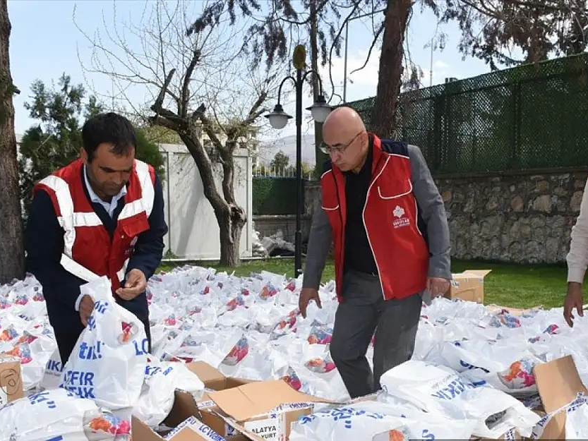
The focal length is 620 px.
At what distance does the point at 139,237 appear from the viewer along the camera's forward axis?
8.52 ft

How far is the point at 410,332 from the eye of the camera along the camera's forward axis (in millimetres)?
2817

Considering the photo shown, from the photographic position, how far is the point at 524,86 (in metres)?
11.1

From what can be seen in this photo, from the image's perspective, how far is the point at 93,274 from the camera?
2.44 m

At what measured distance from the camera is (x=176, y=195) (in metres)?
14.5

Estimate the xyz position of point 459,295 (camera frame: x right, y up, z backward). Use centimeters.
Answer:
(162, -74, -605)

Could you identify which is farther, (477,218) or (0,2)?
(477,218)

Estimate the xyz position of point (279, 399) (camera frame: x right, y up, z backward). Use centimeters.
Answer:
(-5, -65, -227)

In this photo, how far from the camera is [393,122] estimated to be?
8803 millimetres

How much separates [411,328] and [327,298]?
10.6 feet

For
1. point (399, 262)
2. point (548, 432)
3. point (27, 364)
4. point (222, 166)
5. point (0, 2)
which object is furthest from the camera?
point (222, 166)

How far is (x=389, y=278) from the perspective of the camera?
2.71 meters

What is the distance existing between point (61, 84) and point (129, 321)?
30.0 ft

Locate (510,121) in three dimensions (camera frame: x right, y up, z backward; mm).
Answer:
(3987, 1831, -11396)

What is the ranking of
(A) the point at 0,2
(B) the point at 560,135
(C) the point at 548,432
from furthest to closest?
1. (B) the point at 560,135
2. (A) the point at 0,2
3. (C) the point at 548,432

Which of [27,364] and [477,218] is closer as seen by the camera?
[27,364]

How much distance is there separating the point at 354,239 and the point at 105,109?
10907mm

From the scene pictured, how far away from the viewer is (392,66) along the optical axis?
8578 mm

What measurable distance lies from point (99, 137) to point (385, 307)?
143cm

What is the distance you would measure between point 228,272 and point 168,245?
12.2 feet

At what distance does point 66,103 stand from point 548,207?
8.39 m

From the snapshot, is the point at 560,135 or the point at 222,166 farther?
the point at 222,166

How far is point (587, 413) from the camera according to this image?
183 cm
